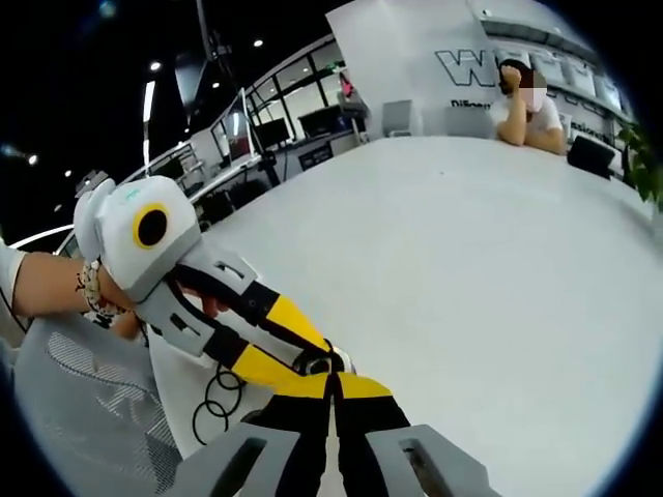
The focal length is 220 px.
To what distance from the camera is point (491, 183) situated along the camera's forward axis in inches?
12.48

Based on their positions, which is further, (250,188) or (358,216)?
(250,188)

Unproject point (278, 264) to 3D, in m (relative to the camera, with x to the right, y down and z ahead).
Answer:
(-0.074, 0.000, 0.284)

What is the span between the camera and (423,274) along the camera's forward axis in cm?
20.0

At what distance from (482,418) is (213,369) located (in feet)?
0.74

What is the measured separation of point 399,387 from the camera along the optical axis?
0.410ft

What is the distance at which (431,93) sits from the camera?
159.8 cm

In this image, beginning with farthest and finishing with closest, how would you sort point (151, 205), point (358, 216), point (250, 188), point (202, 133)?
point (202, 133)
point (250, 188)
point (358, 216)
point (151, 205)

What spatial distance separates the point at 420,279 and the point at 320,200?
297mm

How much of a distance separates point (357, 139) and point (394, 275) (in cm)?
251.5

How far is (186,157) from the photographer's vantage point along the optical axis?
3.82 m

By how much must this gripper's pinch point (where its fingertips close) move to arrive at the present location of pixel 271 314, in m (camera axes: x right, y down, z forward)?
(-0.044, -0.030, 0.009)

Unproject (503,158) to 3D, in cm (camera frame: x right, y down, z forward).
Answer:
(48.1, -29.8, 42.5)

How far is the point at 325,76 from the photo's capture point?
260.4cm

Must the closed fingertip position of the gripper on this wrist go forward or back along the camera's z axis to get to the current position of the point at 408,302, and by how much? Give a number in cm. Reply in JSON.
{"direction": "forward", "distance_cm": 5.4}

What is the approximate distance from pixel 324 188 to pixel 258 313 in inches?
16.38

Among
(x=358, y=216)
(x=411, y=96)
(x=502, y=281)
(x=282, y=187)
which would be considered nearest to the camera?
(x=502, y=281)

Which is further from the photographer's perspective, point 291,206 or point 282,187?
point 282,187

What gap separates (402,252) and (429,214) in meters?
0.10

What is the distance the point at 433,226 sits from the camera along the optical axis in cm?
25.8

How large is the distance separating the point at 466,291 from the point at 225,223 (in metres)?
0.56

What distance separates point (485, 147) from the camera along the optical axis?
1.804ft

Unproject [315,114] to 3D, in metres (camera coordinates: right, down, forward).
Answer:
(-0.281, -2.308, 2.792)

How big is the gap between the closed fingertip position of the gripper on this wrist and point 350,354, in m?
0.03

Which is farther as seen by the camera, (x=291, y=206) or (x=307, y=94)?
(x=307, y=94)

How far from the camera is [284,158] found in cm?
187.8

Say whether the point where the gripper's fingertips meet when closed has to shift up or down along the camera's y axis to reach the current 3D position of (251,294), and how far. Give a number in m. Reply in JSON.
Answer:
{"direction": "up", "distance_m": 0.042}
